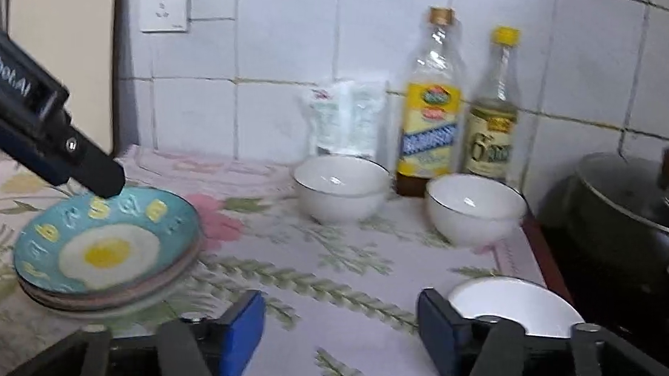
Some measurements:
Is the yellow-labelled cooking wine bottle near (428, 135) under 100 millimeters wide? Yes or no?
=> yes
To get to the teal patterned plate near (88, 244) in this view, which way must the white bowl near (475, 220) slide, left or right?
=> left
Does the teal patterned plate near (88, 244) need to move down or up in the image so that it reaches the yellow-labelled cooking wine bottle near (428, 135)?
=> up
